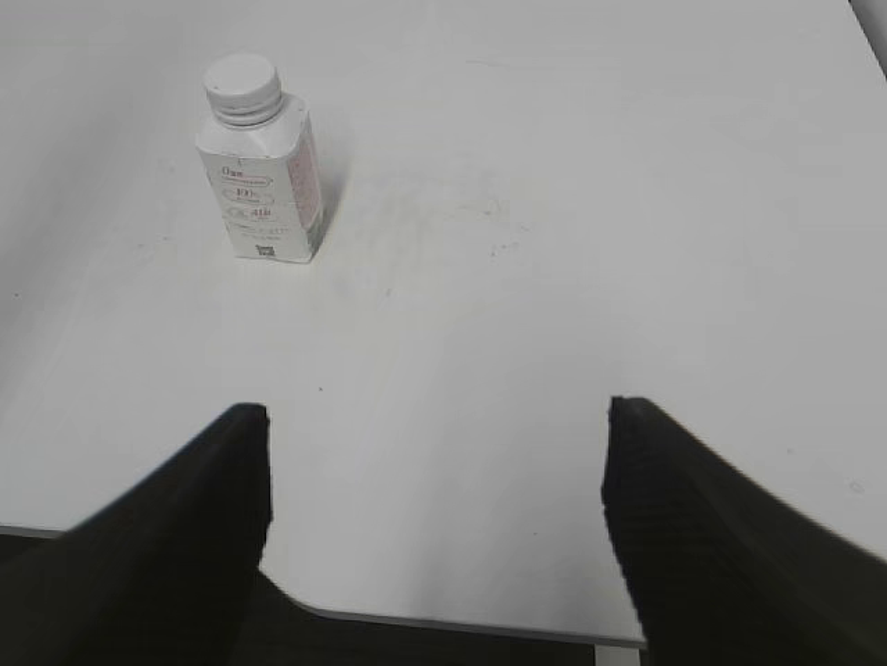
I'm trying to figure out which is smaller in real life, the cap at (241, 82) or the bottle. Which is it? The cap
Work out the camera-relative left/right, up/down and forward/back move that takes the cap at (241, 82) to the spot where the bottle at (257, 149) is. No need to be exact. Right 4 mm, down 31 mm, forward 14 mm
